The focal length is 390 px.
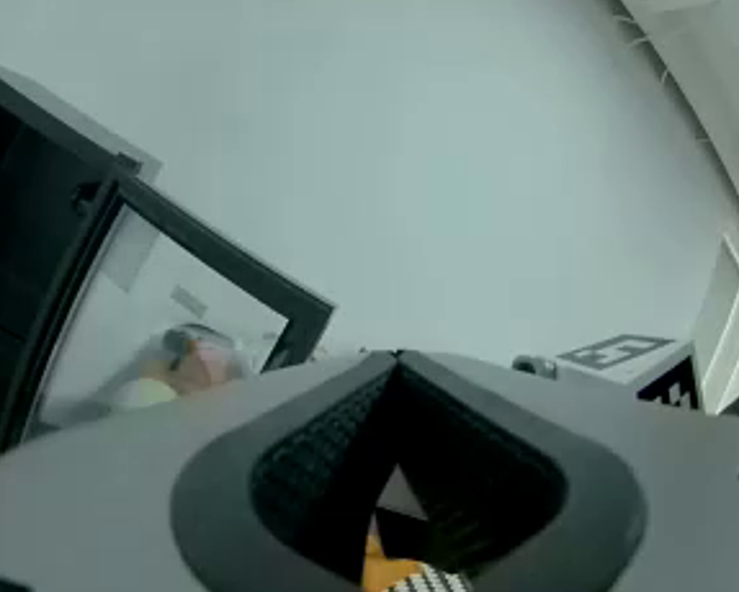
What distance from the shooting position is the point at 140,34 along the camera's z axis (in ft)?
2.644

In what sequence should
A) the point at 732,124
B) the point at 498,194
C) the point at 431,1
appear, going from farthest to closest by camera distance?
the point at 732,124, the point at 498,194, the point at 431,1

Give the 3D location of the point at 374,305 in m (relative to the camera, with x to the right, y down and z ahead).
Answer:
(0.017, 0.031, 1.325)

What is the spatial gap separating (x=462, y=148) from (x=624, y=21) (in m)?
1.298

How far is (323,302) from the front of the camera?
500 millimetres

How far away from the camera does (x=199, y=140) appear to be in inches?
38.07

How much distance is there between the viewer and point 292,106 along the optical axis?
1.020 m

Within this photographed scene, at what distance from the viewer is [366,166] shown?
3.805 feet

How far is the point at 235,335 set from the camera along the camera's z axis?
1.737 feet

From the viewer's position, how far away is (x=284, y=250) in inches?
45.57

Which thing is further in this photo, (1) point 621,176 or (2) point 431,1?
(1) point 621,176

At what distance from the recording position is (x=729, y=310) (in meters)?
2.781

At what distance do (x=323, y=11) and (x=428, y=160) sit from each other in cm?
60.1

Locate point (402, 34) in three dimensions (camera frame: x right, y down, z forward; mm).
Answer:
(105, -834, 1053)

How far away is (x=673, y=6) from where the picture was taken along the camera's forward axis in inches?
45.49

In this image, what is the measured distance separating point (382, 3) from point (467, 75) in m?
0.401

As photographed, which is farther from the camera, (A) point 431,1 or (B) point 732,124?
(B) point 732,124

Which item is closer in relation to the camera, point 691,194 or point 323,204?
point 323,204

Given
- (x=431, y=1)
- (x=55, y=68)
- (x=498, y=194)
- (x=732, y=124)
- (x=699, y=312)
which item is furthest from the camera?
(x=699, y=312)

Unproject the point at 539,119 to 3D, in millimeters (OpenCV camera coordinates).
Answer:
(691, -673, 1355)

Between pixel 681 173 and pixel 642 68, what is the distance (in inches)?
29.28

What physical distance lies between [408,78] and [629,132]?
130.1 centimetres

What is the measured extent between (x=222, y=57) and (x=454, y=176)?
2.791ft
